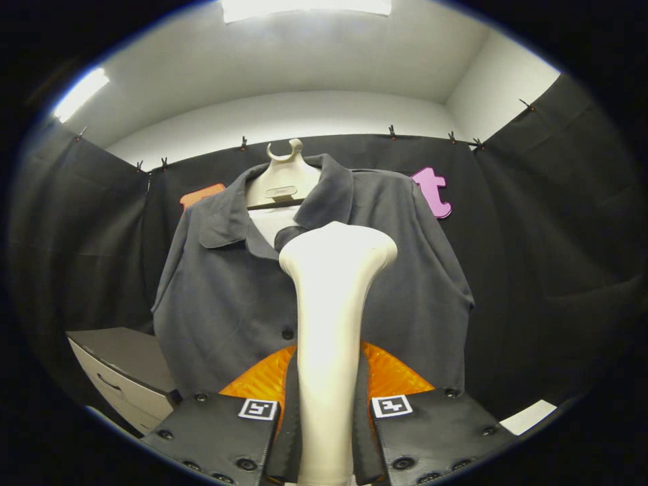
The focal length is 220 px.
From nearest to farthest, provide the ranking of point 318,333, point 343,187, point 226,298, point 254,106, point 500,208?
1. point 318,333
2. point 226,298
3. point 343,187
4. point 500,208
5. point 254,106

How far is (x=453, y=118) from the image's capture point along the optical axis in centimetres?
198.5

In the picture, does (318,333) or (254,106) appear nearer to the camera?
(318,333)

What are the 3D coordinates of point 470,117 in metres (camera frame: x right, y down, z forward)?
(1.604, -1.626, 1.650)

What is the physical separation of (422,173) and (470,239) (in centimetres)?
43.3

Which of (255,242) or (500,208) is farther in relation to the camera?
(500,208)

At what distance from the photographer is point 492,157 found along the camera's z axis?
948 mm

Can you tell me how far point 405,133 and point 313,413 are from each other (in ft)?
4.736

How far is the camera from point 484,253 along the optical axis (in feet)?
2.804

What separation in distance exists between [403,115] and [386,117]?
0.261m

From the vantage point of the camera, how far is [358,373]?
90 millimetres

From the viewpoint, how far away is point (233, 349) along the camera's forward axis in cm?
25.0

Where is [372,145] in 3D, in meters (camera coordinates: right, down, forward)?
(0.257, -0.606, 1.066)

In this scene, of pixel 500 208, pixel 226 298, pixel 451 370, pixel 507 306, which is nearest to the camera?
pixel 451 370

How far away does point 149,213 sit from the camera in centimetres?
102.9

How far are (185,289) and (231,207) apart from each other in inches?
6.36

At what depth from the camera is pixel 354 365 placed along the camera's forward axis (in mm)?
96

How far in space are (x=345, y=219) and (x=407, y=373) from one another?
0.233m

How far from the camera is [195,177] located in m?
1.083

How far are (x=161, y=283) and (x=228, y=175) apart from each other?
0.969 metres

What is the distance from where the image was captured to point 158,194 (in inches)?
41.87

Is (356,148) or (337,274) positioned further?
(356,148)

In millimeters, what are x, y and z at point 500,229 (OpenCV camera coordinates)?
(911, -91, 875)
